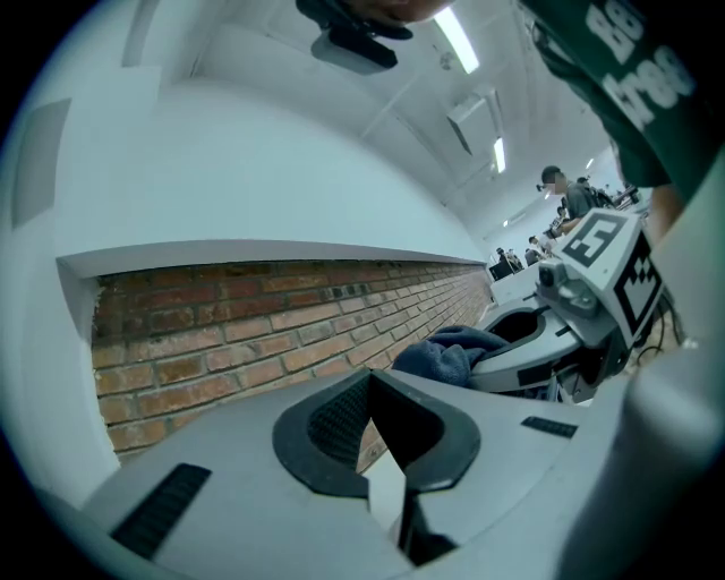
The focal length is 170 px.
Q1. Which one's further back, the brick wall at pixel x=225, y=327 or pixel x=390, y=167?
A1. pixel x=390, y=167

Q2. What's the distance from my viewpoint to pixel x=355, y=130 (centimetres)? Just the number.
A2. 151.2

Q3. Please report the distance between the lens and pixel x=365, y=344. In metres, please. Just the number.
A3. 0.570

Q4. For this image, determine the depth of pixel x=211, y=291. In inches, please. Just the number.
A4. 13.7

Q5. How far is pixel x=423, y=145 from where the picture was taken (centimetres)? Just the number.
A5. 188.4

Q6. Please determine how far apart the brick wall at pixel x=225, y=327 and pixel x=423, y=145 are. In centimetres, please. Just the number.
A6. 283.4

